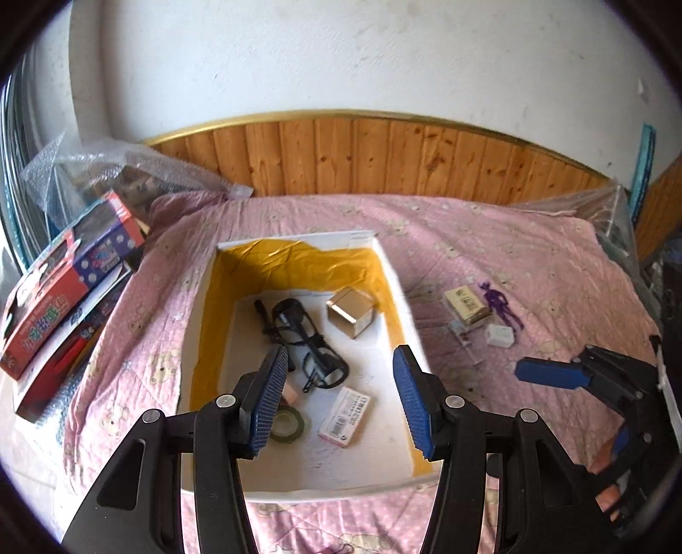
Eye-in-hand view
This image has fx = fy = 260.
**Question:** Estimate the camera's range to the spot at x=454, y=342. Answer in a sentence.
**Answer:** The spot at x=454, y=342 lies at roughly 0.361m from the camera.

**Question:** Who's farther from the camera here, the spot at x=296, y=64 or the spot at x=533, y=236? Answer in a sentence.
**Answer:** Between the spot at x=296, y=64 and the spot at x=533, y=236, the greater distance from the camera belongs to the spot at x=533, y=236.

**Question:** What depth would a depth sensor at the camera report for the spot at x=131, y=199? Answer in a sentence.
**Answer:** The distance from the camera to the spot at x=131, y=199 comes out to 0.533m.

**Question:** How far from the camera would you say the spot at x=459, y=328 is? Answer in a sentence.
**Answer:** The depth of the spot at x=459, y=328 is 0.368m.

**Question:** The spot at x=270, y=440 or the spot at x=339, y=284: which one is nearer the camera? Answer in a sentence.
**Answer:** Between the spot at x=270, y=440 and the spot at x=339, y=284, the one closer to the camera is the spot at x=270, y=440.

**Question:** What's the straight distance from the spot at x=459, y=328 over to the spot at x=131, y=199? Answer in a sentence.
**Answer:** The real-world distance between the spot at x=459, y=328 and the spot at x=131, y=199 is approximately 0.829m.

